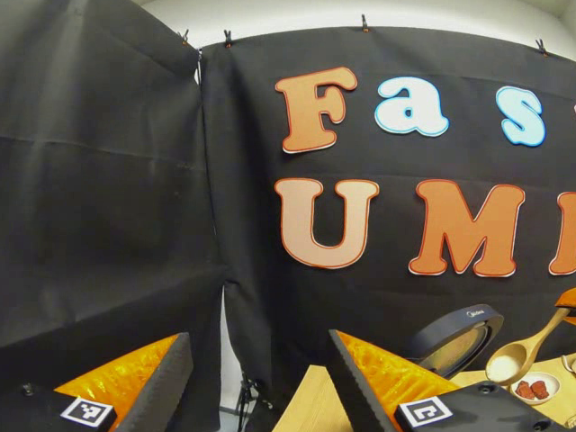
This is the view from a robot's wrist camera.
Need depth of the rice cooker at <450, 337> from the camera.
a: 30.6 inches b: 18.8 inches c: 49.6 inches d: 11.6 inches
d

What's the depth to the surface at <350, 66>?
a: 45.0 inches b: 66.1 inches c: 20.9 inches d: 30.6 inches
d

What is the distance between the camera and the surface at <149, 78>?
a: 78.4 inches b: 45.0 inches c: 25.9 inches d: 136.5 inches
c

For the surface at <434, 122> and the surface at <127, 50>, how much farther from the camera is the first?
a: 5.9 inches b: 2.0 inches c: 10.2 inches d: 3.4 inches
a

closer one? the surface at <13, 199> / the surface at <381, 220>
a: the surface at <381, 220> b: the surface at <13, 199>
b

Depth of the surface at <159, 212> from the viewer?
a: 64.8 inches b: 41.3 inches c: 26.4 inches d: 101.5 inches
c

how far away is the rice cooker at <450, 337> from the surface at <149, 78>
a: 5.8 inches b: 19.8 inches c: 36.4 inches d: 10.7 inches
c

